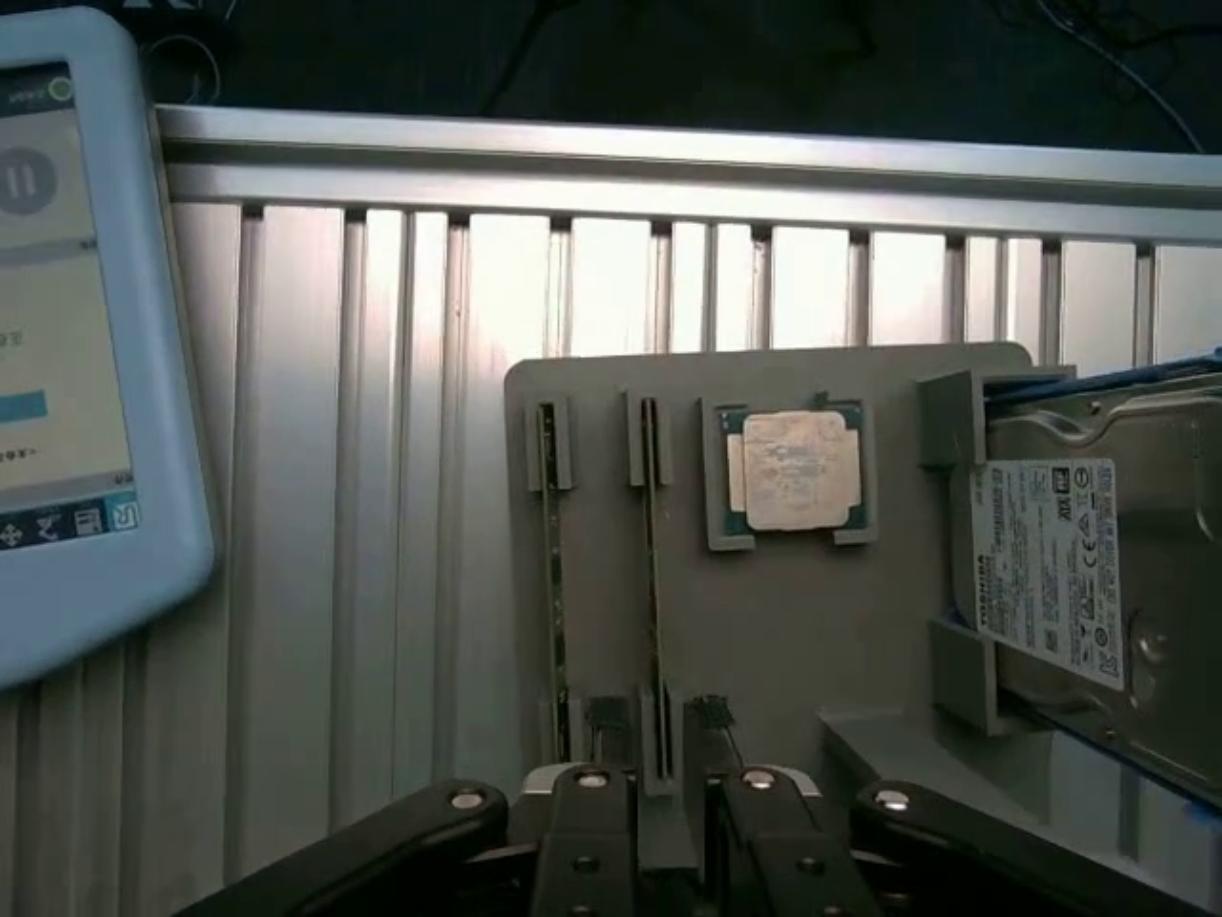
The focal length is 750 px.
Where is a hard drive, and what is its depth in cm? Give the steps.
Position in the image: (1070, 574)
Edge pixels: (1096, 381), (1096, 744)
Apparent size = 744 − 381 = 363 px
Real size ≈ 10.2 cm
Distance = focal length × real size / apparent size = 750 × 10.2 / 363 = 21.1 cm
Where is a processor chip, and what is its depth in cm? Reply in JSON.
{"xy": [799, 470], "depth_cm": 27.6}
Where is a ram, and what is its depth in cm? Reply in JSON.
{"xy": [653, 574], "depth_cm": 26.2}
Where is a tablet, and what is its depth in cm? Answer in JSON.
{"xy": [79, 323], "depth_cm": 25.6}
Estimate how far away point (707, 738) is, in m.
0.13
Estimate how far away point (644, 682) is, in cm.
28.1
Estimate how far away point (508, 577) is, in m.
0.29
